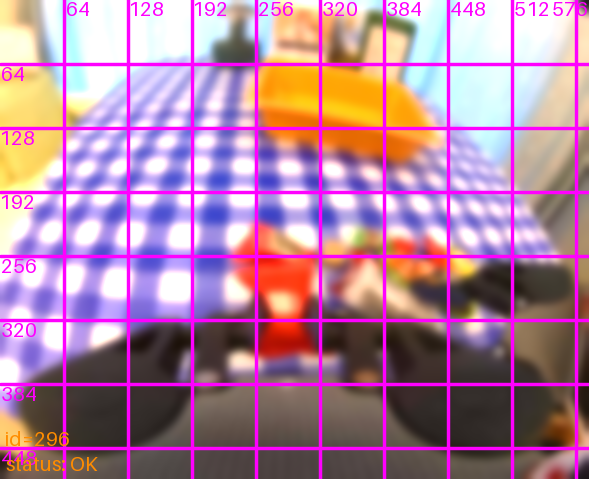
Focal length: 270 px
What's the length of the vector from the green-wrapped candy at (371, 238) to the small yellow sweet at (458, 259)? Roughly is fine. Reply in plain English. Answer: About 4 in apart.
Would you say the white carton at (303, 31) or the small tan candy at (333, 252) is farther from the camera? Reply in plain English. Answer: The white carton is the more distant one.
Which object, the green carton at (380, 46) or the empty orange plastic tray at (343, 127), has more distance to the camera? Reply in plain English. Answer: The green carton is farther.
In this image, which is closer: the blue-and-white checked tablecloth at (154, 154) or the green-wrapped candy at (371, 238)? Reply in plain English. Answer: It looks like the green-wrapped candy is nearer.
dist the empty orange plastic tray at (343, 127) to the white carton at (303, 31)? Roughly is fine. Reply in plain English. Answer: Around 14 in, point to point.
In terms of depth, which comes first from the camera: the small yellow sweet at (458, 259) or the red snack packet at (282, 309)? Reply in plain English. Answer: It's the red snack packet.
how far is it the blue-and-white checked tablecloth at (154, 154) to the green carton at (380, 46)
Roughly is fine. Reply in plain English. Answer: About 19 in.
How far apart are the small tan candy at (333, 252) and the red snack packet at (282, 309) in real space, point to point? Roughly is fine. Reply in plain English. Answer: roughly 5 in
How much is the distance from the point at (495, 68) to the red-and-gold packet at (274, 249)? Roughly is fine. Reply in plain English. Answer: roughly 40 in
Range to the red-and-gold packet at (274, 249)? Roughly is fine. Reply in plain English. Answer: Depth: 8 in.
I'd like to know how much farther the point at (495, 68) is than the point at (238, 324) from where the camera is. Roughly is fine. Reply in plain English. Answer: Around 20 in deeper.
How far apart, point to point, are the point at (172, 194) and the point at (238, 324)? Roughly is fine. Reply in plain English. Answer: About 9 in.
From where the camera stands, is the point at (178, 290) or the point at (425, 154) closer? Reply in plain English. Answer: The point at (178, 290) sits closer.
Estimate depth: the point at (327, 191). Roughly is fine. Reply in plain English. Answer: Estimated at 12 in.
